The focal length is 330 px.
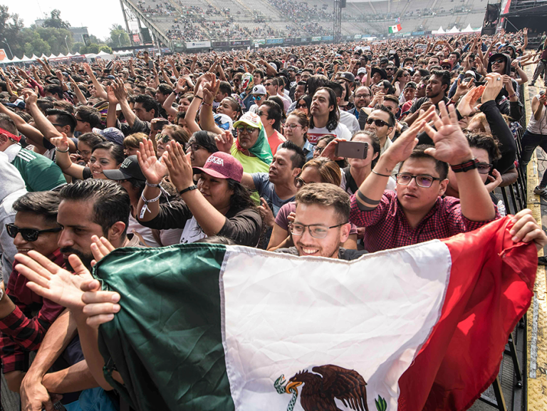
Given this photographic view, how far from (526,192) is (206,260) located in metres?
6.23

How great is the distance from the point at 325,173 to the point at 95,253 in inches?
70.4

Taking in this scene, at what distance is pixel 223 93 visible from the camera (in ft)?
24.4

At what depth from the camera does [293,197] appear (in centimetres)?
323

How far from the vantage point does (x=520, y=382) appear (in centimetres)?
241

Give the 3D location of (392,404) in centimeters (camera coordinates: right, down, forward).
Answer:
(55, 91, 150)

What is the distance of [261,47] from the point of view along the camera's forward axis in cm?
5232

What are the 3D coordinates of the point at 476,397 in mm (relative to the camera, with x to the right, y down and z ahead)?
(1002, 945, 1609)

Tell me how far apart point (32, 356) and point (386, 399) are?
7.00 feet

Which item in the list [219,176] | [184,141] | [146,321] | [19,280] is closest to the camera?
[146,321]

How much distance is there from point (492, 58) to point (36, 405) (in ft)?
27.8

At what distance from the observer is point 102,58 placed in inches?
1378

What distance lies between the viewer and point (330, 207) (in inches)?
75.9

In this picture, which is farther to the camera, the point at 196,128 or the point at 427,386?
the point at 196,128

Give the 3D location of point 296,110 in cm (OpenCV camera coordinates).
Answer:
(36, -145, 502)

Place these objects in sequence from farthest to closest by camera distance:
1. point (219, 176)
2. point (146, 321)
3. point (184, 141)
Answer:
point (184, 141)
point (219, 176)
point (146, 321)

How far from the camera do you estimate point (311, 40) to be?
59.6 metres

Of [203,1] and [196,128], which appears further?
[203,1]

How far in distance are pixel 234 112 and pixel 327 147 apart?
3300 mm

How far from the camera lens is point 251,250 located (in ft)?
5.13

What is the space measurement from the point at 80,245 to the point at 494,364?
2343 mm

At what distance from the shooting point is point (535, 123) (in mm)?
5249

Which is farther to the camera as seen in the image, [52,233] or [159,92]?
[159,92]
